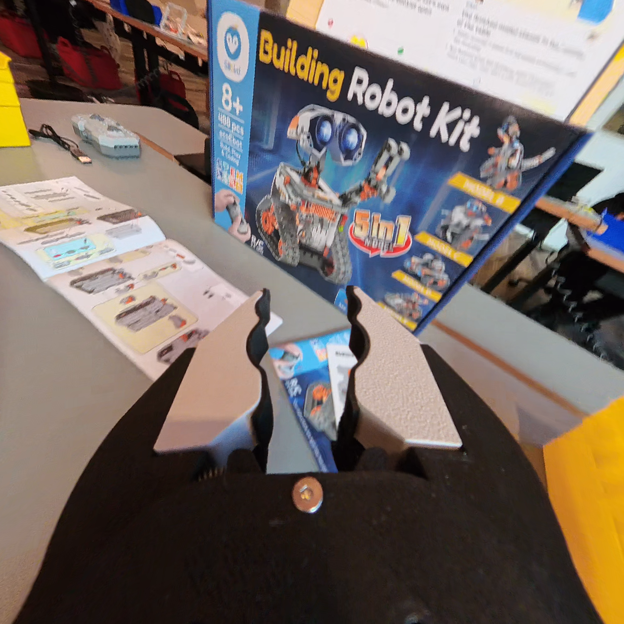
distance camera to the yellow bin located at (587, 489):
0.202 metres
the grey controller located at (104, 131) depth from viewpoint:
0.414 metres
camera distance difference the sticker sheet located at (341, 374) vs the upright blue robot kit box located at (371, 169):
0.034 metres
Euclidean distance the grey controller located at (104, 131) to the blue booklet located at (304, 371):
0.497 metres
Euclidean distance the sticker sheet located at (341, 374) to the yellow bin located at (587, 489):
0.206 metres
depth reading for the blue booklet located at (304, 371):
0.246 metres
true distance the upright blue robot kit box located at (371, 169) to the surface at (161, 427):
0.233 metres
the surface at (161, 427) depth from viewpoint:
0.066 metres
